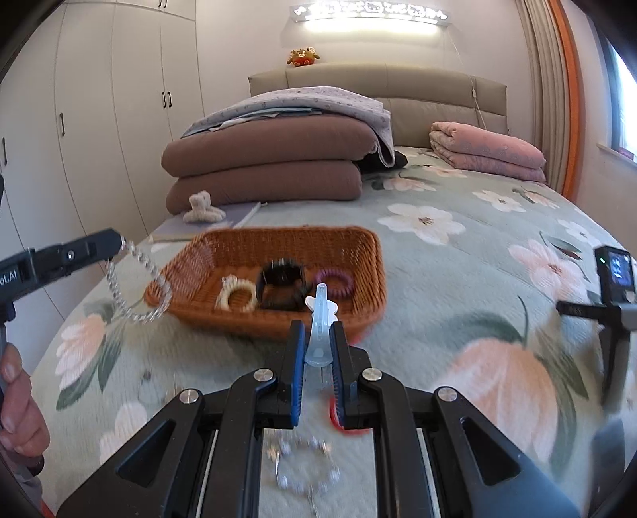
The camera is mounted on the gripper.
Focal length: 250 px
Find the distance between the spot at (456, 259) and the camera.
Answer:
Approximately 14.5 inches.
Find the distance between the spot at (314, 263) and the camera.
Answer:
Approximately 14.4 inches.
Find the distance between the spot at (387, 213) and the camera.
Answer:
Approximately 21.5 inches.
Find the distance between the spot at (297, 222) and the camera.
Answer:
Approximately 21.1 inches.
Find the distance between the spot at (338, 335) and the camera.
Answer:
Approximately 4.2 inches.
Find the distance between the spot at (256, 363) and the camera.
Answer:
Approximately 9.6 inches.
